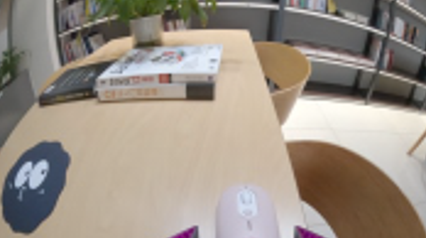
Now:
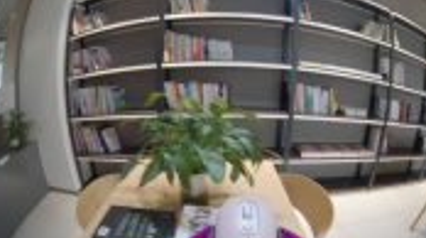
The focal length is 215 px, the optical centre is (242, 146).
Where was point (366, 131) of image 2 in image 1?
[366, 42]
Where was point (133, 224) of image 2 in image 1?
[77, 75]
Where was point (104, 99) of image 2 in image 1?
[91, 7]
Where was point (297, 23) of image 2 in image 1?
out of view
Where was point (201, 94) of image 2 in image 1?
out of view
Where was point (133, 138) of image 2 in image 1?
hidden
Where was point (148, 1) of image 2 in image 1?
out of view
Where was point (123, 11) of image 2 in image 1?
out of view
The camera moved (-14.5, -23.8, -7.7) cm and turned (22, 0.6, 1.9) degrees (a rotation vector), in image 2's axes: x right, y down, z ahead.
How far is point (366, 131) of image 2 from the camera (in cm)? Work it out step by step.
In image 1: (366, 42)
Lens distortion: too large to triangulate
Estimated depth ≈ 229.4 cm
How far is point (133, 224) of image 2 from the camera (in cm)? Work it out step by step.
In image 1: (77, 75)
Lens distortion: too large to triangulate
Estimated depth ≈ 55.1 cm
